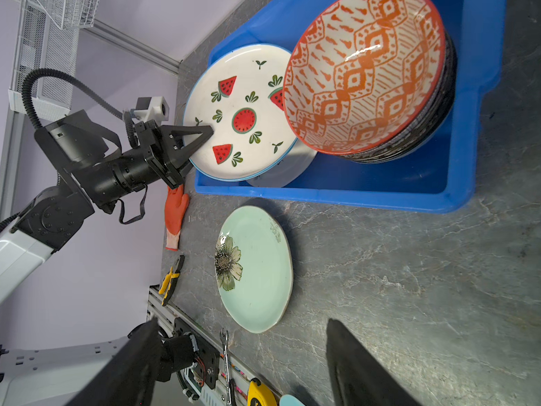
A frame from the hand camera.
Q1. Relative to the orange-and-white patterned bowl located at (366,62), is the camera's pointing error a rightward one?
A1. no

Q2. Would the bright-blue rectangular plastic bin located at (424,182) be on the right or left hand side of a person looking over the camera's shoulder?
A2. right

